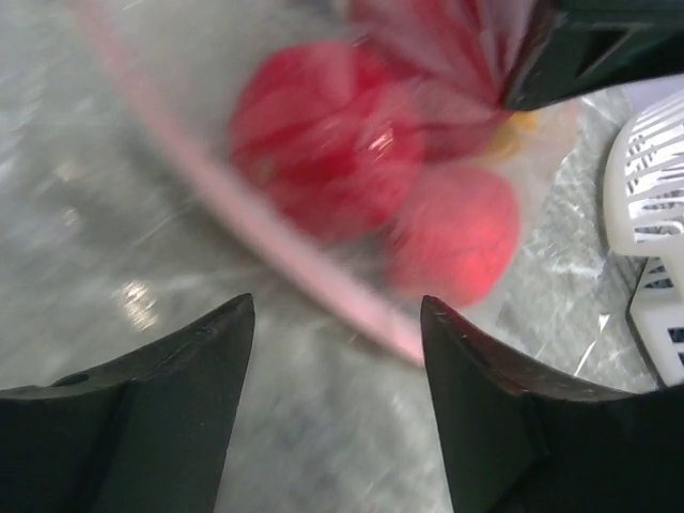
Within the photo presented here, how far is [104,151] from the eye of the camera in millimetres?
154

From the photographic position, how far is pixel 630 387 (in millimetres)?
333

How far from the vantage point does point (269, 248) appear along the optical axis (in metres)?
0.183

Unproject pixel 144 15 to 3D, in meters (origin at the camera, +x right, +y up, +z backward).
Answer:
(-0.087, 0.101, -0.176)

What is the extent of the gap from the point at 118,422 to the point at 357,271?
148mm

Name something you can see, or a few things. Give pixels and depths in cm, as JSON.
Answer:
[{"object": "blurred pink zip strip", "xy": [267, 230], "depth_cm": 18.5}]

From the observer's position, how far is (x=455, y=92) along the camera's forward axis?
6.38 inches

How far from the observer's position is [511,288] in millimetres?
275

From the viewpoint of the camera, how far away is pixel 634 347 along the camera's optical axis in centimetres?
35.2

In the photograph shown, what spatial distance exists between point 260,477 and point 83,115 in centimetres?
15.0

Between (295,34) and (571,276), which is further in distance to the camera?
(571,276)

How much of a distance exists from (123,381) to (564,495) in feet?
0.236

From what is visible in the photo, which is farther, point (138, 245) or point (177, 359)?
point (138, 245)

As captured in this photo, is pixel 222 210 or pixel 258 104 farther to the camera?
pixel 222 210

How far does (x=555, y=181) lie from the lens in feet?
1.125

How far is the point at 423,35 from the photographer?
0.153 meters

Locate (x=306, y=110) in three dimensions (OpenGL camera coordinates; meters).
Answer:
(-0.014, 0.047, -0.136)

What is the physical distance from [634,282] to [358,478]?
331 mm
